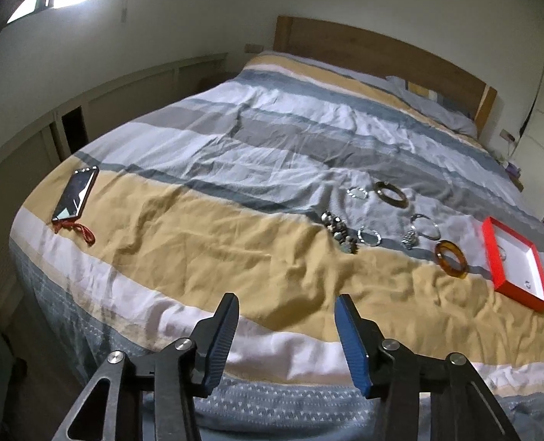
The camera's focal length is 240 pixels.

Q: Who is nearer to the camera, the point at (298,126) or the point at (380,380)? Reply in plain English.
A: Should be the point at (380,380).
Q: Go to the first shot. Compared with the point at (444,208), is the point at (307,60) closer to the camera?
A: Nope
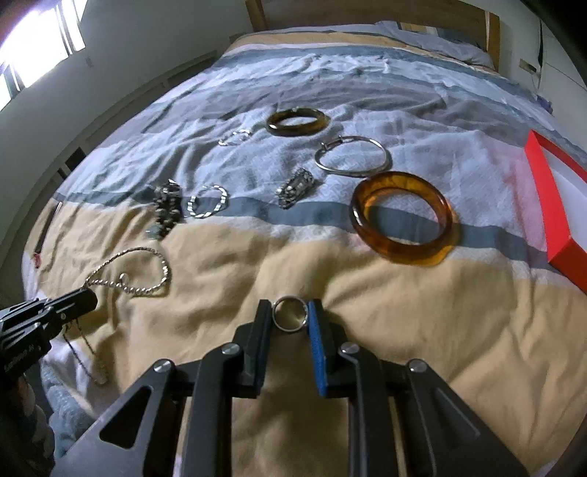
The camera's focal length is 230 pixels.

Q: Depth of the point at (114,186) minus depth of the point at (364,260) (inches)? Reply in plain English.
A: Roughly 5.2 in.
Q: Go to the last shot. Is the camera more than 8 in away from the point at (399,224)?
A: Nope
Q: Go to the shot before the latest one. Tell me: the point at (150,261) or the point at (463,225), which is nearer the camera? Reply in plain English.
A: The point at (150,261).
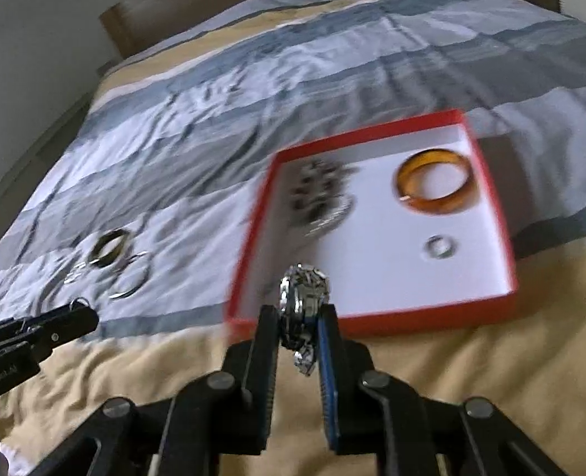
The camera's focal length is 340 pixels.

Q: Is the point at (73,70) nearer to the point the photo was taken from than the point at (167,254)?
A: Nope
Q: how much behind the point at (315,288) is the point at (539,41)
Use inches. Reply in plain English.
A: Something like 10.3 in.
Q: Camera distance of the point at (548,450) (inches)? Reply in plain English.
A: The camera is 4.9 in from the point at (548,450).
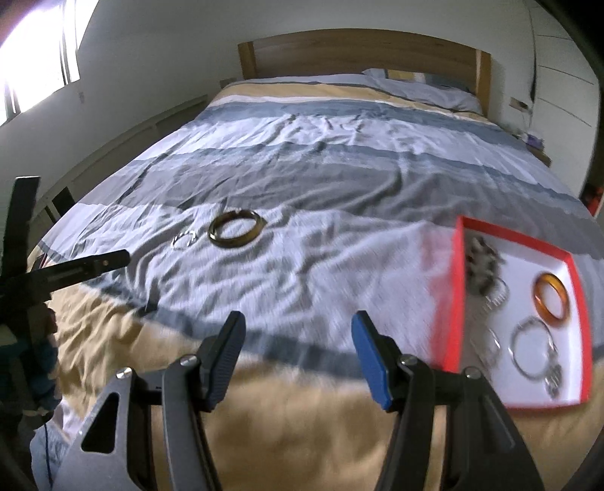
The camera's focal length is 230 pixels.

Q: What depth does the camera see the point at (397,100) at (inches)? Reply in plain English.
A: About 36.4 in.
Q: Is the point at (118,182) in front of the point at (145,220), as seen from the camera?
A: Nope
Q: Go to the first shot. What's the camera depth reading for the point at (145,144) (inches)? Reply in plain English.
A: The camera is 18.9 in from the point at (145,144).
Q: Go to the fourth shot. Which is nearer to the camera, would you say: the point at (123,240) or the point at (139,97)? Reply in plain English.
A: That would be the point at (123,240).
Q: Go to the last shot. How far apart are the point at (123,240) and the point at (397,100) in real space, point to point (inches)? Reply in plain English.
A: 50.1 in or so.
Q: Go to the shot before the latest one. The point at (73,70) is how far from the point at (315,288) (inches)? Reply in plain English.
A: About 96.0 in, straight-line.
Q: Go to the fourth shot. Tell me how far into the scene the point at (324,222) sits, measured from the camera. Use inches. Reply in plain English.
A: Approximately 11.3 in.
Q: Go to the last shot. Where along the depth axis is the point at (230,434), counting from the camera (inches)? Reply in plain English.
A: The camera is 5.1 in from the point at (230,434).
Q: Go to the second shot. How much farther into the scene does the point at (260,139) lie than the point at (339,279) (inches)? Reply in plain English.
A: Something like 4.3 in.
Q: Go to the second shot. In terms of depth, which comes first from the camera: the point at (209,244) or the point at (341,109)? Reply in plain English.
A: The nearer one is the point at (209,244).
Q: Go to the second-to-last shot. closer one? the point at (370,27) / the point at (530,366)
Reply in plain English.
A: the point at (530,366)
